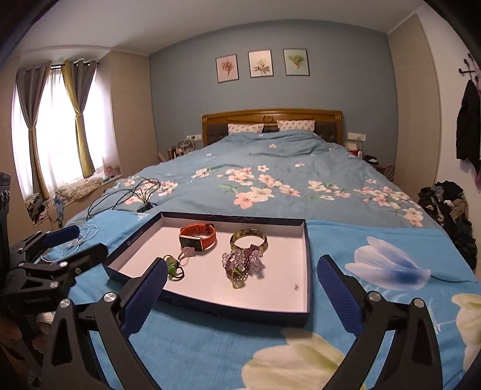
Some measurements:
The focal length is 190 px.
Which is the more faraway one, the blue blanket seen at (186, 348) or the orange watch seen at (188, 238)? Reply in plain English.
=> The orange watch is farther.
need width of the orange watch seen at (188, 238)
(Unit: centimetres) Reply in plain English.
=> Around 6.2 centimeters, I'd say.
